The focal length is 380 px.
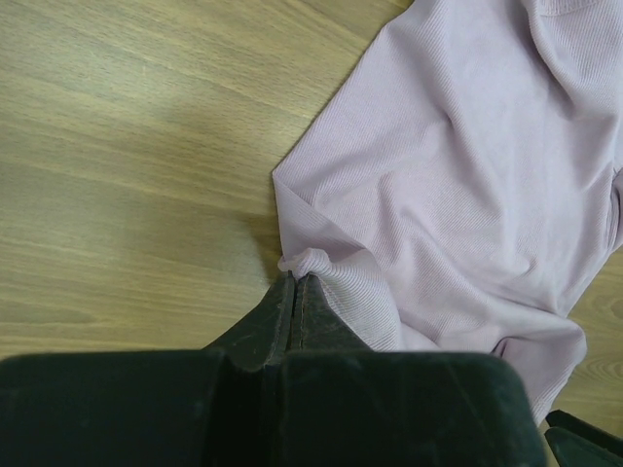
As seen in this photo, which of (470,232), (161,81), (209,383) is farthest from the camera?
(470,232)

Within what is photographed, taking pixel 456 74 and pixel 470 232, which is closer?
pixel 456 74

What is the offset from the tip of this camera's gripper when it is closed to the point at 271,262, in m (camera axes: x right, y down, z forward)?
(-0.022, -0.001, 0.098)

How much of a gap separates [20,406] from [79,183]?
19.9 cm

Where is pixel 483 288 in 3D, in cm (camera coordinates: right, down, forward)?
(13.2, 3.9, 29.7)

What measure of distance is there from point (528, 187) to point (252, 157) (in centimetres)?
20.3

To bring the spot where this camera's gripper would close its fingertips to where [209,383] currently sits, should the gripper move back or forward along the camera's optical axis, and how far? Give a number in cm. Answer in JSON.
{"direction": "back", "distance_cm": 11.3}

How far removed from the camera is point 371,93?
0.232 m

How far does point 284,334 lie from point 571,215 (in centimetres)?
31.2

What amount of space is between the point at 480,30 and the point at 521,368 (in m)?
0.258

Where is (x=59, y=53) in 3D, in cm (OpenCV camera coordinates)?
(-12.2, -8.9, 18.1)

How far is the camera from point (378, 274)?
0.648 feet

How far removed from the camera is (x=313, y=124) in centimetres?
23.0

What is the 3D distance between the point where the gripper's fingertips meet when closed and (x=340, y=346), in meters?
0.073

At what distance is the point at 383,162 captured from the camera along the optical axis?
0.800 ft

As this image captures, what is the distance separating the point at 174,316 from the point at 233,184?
9.0 centimetres

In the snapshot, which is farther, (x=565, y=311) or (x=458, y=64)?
(x=565, y=311)

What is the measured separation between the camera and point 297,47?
0.707 feet

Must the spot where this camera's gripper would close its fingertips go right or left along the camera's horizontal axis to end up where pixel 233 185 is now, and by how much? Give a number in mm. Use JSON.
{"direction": "left", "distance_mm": 42}

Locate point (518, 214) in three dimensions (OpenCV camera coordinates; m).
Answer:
(0.152, -0.018, 0.281)

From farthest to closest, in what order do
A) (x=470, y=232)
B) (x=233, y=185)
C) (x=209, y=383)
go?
(x=470, y=232), (x=233, y=185), (x=209, y=383)

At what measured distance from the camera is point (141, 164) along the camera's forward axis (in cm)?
20.6

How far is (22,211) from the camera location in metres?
0.194

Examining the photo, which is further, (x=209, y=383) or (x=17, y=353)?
(x=17, y=353)

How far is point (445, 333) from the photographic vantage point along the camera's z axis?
29.6 cm

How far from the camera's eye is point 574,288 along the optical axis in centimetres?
32.8

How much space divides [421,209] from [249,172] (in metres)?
0.121
